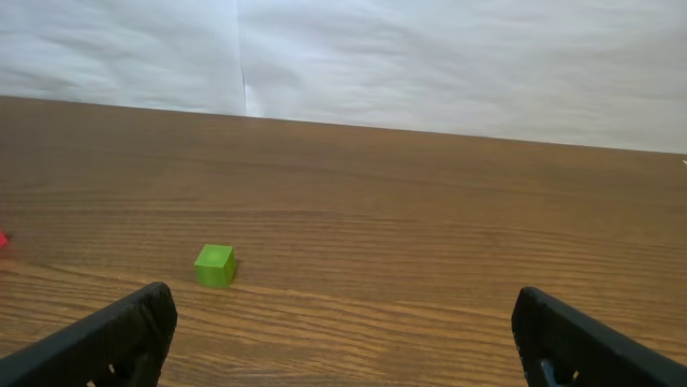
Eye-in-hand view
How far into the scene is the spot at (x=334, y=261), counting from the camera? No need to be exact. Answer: 14 inches
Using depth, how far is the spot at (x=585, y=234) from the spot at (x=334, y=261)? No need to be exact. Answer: 12 inches
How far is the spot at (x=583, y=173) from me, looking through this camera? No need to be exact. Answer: 21 inches
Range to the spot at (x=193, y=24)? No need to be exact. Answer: 22 inches
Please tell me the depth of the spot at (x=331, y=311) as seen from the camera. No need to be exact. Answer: 12 inches
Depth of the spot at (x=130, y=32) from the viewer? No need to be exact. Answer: 23 inches
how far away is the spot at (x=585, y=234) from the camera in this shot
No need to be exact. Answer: 16 inches
